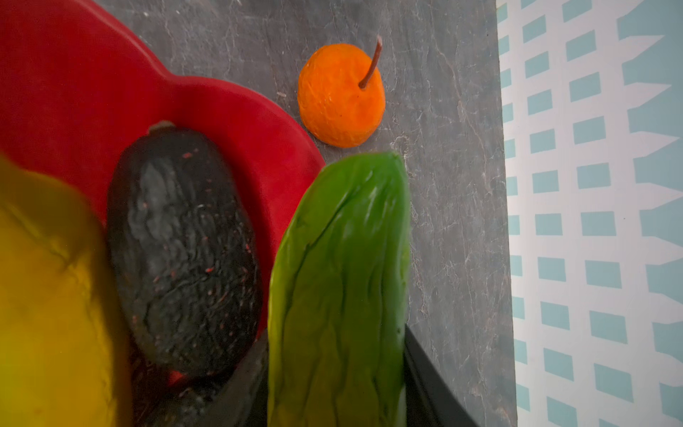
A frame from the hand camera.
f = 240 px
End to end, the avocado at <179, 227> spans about 3.5 in.
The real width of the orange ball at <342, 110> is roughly 2.3 in.
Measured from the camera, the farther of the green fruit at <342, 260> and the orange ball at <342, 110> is the orange ball.
